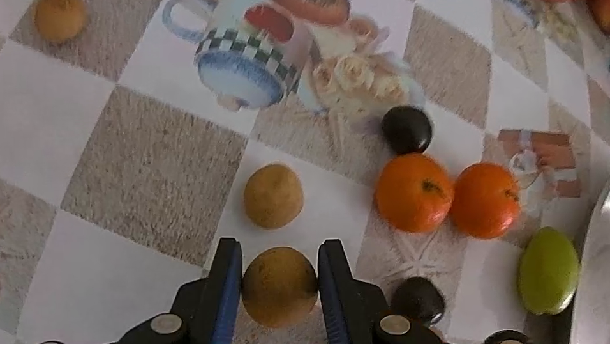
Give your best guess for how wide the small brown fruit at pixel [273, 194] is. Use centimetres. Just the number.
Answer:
2.4
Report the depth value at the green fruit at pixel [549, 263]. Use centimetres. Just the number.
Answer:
17.6
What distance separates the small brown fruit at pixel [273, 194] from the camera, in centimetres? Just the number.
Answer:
15.5
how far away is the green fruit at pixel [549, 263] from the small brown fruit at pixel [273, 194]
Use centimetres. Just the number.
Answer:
16.5
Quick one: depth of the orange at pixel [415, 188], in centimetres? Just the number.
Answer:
16.4
